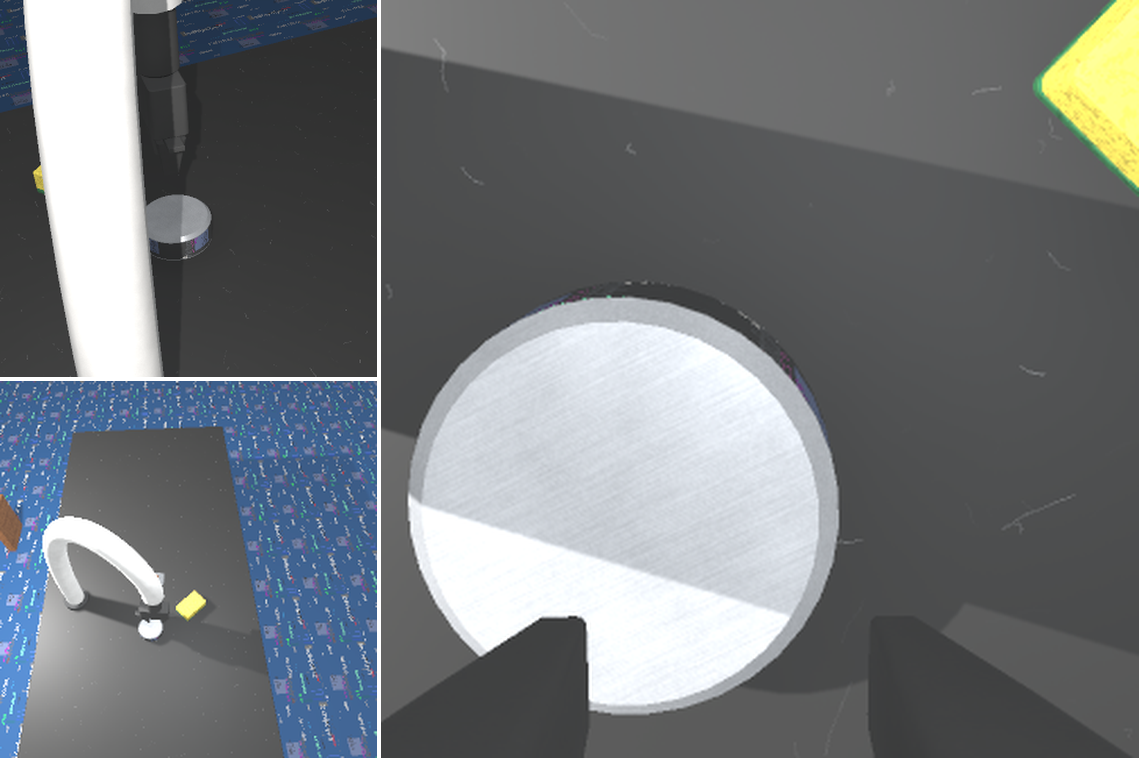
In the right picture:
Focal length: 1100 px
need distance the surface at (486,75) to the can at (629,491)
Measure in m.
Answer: About 0.094 m
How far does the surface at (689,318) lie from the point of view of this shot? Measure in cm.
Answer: About 20.6 cm
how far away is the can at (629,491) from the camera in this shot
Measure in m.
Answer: About 0.210 m
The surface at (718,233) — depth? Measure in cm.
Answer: About 23.5 cm
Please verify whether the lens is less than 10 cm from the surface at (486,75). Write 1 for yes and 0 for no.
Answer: 0
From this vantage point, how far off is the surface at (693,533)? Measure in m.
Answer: About 0.212 m
